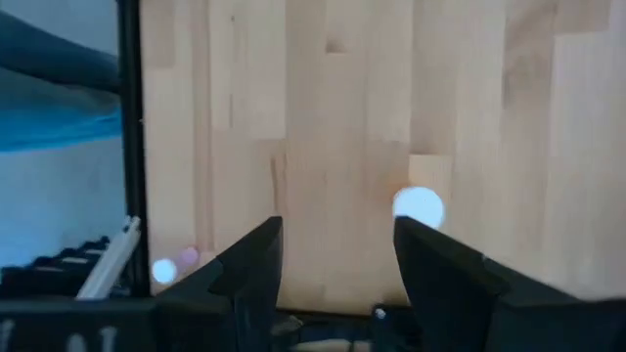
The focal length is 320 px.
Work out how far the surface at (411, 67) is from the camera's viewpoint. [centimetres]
About 34.3 cm.
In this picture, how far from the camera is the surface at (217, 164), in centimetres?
About 39.1 cm.
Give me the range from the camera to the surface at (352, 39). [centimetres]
About 35.1 cm.
